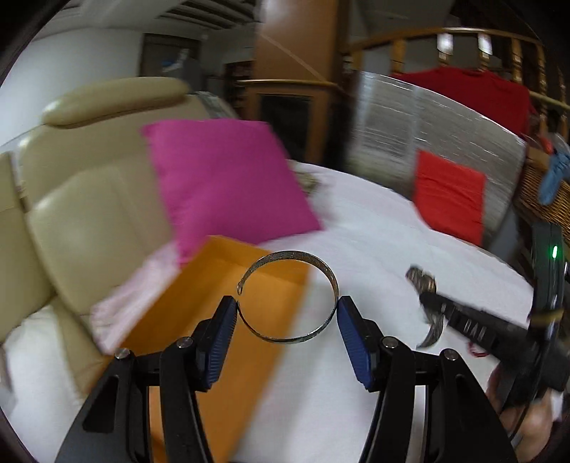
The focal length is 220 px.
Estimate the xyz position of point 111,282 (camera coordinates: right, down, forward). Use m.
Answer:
(-0.353, 0.075, 0.340)

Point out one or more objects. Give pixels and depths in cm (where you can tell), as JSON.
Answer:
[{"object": "white bed", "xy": [374, 242], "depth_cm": 57.6}, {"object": "pink cushion", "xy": [221, 182], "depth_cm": 42.4}, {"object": "beige leather seat", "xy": [82, 199]}, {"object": "orange box", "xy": [261, 332]}, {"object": "silver bangle", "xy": [290, 297]}]

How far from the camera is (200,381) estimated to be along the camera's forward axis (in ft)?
0.208

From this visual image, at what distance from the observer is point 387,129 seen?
0.893 meters

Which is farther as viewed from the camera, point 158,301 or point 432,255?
point 432,255

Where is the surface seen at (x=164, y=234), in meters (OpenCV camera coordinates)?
(-0.271, -0.024, 0.443)

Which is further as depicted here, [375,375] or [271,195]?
[271,195]

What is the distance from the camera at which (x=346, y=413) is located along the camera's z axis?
0.726 feet

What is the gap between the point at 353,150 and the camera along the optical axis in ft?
3.382

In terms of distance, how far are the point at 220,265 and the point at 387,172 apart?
983 mm

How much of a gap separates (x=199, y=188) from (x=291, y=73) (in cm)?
75.9

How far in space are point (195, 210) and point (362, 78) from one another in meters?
1.001

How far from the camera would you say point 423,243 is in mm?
568

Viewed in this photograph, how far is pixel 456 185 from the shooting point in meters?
0.759

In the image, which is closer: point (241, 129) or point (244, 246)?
point (244, 246)

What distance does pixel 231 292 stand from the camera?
0.373 metres

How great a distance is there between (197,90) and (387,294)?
442.0 centimetres

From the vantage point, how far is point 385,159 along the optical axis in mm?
983
